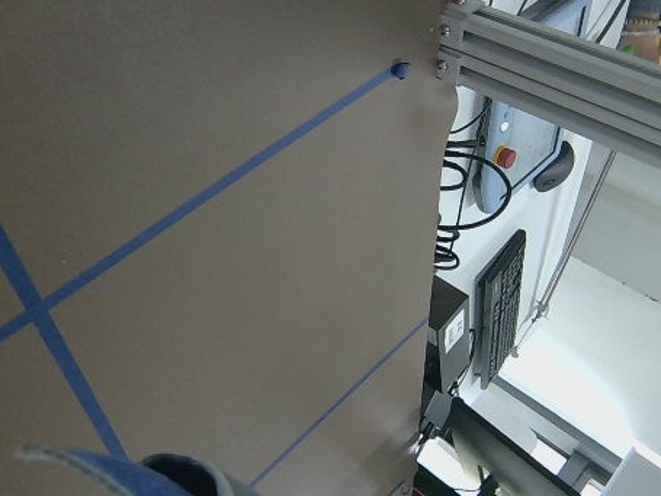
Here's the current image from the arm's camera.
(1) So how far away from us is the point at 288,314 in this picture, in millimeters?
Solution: Approx. 602 mm.
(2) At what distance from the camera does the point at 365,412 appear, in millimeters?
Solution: Approx. 864 mm.
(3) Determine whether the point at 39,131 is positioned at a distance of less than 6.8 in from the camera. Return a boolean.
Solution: False
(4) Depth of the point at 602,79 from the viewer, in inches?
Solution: Approx. 18.7 in.
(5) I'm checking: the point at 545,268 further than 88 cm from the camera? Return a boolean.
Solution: True
